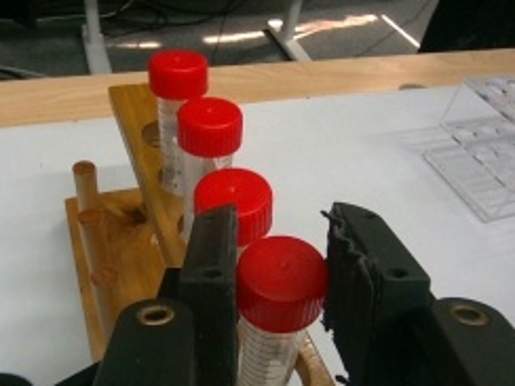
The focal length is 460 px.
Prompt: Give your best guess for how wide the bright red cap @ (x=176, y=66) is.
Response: 2.0 cm

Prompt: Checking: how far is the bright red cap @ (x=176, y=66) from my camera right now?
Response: 15.8 cm

